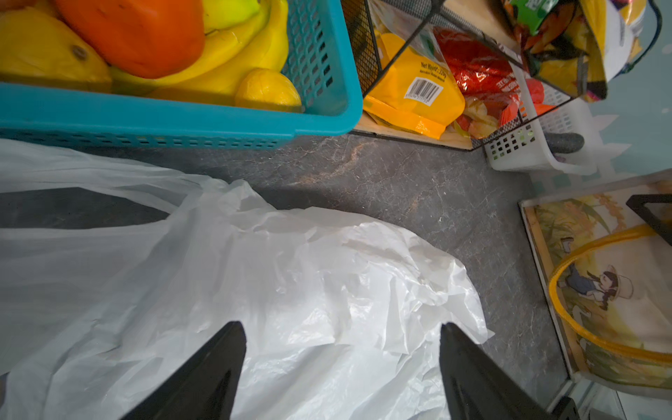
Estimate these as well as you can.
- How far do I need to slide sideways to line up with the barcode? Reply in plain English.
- Estimate: 9.5 cm to the right.
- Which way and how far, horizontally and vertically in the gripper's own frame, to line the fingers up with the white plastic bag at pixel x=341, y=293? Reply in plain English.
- You'd move 0.3 cm to the right and 5.4 cm down.
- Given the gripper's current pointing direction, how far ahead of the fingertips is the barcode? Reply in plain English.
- Around 21.9 cm to go.
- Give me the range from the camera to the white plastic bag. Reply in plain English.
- About 18.3 cm from the camera.
